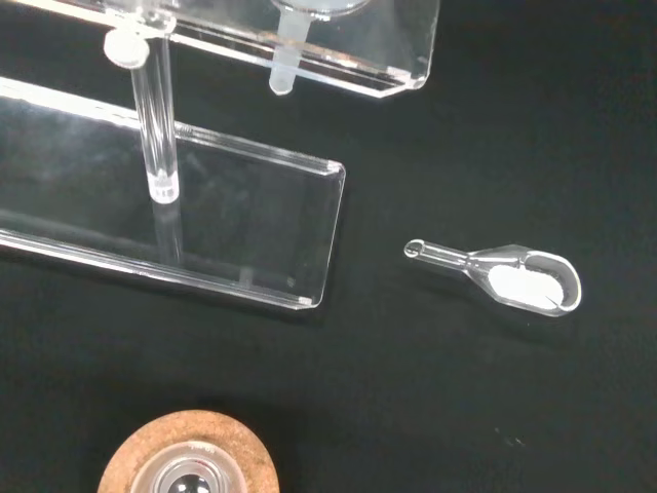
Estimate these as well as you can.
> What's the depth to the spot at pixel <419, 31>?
8in.
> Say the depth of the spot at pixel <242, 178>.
15in.
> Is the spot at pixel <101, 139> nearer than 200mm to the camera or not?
No.
